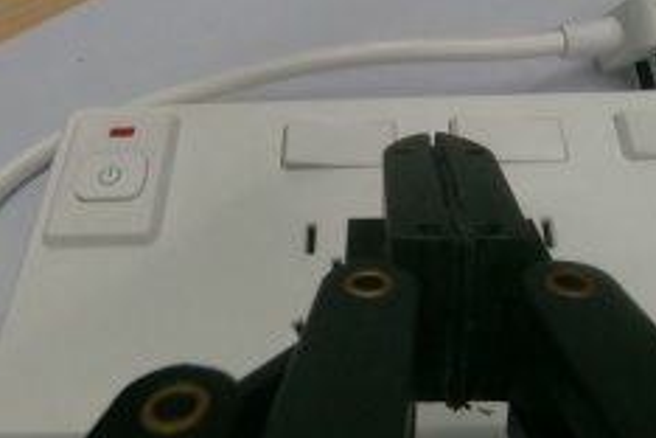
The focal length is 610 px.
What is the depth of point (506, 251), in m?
0.078
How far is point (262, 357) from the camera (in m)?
0.133
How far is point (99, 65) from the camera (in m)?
0.212
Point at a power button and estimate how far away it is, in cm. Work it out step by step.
Position in the image: (113, 172)
Edges: (77, 176), (147, 176)
Size in pixels = 147 − 77 = 70 px
Actual size ≈ 1.8 cm
Distance = focal length × actual size / size in pixels = 610 × 1.8 / 70 = 15.7 cm
